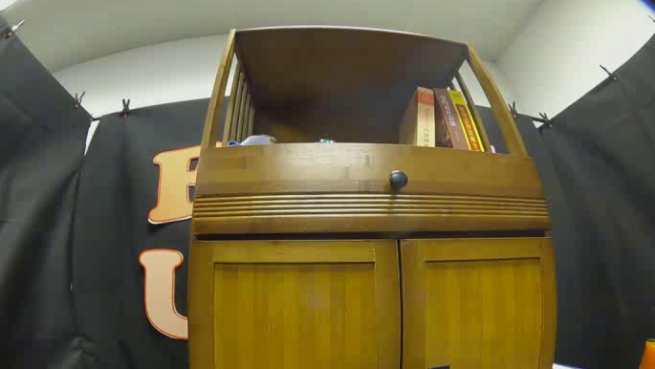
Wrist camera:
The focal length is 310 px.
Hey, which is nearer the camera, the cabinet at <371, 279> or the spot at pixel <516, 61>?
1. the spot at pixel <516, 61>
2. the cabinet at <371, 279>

2. the cabinet at <371, 279>

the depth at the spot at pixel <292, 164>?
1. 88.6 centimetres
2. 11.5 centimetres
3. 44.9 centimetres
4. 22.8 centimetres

3. 44.9 centimetres

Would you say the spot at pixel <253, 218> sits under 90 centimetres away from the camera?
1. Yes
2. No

1. Yes

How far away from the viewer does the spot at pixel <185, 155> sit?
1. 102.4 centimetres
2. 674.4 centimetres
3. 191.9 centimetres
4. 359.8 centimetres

1. 102.4 centimetres

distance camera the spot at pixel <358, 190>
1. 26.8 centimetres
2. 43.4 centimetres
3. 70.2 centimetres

2. 43.4 centimetres

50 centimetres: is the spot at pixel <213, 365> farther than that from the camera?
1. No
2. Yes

1. No

